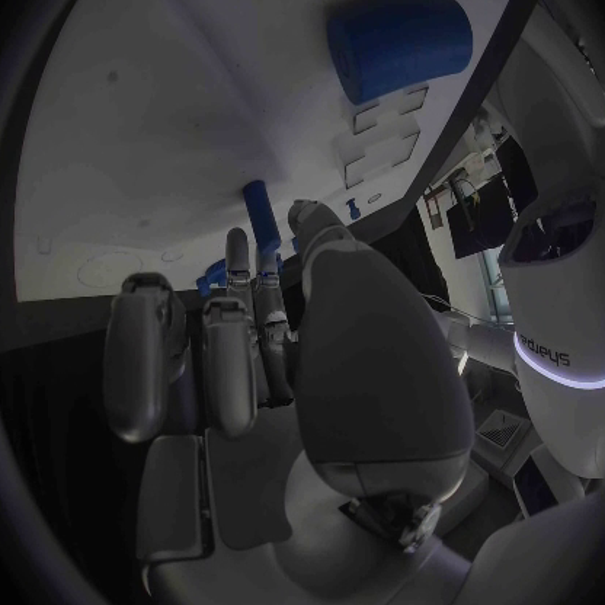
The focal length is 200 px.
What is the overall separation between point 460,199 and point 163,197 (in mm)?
1591

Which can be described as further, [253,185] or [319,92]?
[253,185]

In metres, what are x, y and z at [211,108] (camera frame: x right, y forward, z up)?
(-0.037, 0.059, 0.063)

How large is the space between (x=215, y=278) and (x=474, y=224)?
1597 mm

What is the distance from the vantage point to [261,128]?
0.083m

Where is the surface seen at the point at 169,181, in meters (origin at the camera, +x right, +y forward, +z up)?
(-0.068, 0.078, 0.049)

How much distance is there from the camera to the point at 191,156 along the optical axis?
7.4 cm

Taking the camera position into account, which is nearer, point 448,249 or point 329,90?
point 329,90

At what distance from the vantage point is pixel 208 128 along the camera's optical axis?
0.218 feet

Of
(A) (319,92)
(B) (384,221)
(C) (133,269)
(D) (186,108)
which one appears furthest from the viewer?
(B) (384,221)

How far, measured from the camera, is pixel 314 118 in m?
0.100

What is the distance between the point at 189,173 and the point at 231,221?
0.066m

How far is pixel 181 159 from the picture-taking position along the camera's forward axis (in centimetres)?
7.2

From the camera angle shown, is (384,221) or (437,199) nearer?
(384,221)

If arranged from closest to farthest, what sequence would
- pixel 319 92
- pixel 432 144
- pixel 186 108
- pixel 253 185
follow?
pixel 186 108
pixel 319 92
pixel 253 185
pixel 432 144

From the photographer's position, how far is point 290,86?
74 mm

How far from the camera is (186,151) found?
2.78 inches

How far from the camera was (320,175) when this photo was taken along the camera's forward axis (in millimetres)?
163

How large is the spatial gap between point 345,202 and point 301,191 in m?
0.077

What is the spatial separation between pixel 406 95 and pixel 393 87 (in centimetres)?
5.0

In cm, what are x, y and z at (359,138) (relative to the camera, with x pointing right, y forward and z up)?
(4.0, 11.4, 9.1)

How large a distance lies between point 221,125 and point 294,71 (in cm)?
4.1

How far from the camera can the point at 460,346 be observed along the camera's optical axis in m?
0.505
